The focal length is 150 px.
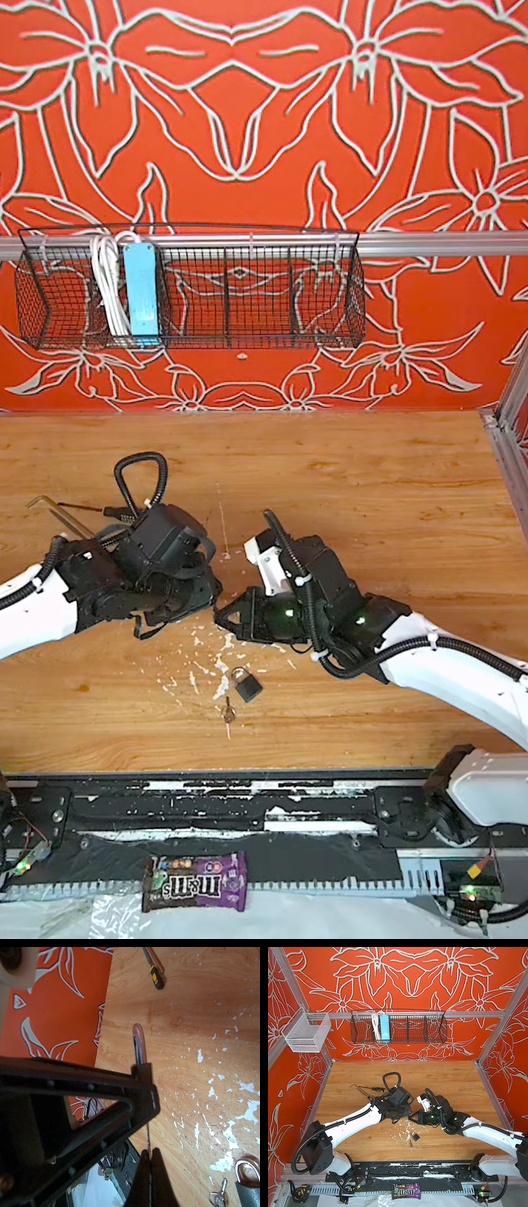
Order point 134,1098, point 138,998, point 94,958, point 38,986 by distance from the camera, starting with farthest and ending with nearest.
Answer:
1. point 94,958
2. point 38,986
3. point 138,998
4. point 134,1098

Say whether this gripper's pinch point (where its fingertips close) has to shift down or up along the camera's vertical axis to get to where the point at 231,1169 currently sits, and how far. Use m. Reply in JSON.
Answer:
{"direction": "down", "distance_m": 0.059}

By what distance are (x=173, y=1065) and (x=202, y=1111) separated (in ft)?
0.30

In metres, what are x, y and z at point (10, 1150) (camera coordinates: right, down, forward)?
(-0.047, 0.028, 0.067)

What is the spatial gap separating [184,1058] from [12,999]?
57.9cm

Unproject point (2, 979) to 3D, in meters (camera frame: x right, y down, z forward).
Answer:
(-0.065, -0.048, 0.086)

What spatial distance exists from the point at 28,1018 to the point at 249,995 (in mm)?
635

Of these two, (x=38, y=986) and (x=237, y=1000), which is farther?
(x=38, y=986)

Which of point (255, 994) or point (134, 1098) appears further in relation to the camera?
point (255, 994)

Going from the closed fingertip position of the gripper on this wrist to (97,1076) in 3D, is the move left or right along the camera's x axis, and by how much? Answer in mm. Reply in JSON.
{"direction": "left", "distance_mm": 28}

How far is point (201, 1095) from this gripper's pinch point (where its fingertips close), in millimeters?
147

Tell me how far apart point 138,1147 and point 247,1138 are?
0.23 m

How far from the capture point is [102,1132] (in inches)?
2.83

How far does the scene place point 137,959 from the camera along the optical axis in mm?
391

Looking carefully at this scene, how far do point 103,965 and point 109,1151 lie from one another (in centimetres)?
70.0

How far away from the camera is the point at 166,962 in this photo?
0.29 m

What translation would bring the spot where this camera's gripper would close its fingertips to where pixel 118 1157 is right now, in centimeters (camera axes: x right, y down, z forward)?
(-3.9, 14.8, 29.8)

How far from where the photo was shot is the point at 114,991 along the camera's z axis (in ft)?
1.68

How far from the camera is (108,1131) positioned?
0.233 feet

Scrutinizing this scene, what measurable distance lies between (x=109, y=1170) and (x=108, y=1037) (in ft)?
1.28

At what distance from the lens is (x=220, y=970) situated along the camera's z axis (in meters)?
0.19

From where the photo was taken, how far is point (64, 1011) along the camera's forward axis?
23.20 inches

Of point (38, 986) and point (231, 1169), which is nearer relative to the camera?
point (231, 1169)

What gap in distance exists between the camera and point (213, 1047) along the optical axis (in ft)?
0.63

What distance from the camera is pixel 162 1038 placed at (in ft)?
0.94

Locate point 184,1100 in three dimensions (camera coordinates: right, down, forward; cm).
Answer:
(9.2, 3.6, 23.2)

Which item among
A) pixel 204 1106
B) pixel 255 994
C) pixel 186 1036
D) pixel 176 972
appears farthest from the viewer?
pixel 176 972
